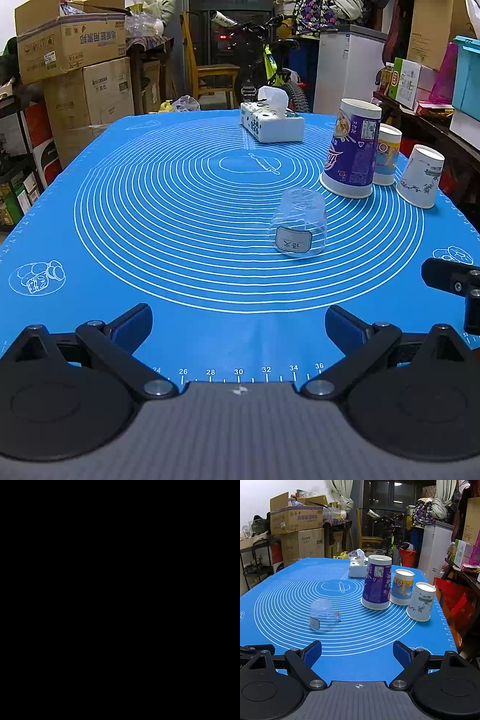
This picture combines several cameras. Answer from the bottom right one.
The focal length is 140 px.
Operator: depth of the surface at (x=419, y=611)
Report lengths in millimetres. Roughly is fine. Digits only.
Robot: 302
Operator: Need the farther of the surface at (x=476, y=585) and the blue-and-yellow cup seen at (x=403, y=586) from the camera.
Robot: surface at (x=476, y=585)
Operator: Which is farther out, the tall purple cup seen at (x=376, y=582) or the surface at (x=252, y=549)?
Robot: surface at (x=252, y=549)
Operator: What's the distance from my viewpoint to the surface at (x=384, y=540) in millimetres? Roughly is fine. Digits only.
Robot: 1739
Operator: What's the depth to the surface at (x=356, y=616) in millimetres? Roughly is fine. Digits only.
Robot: 320
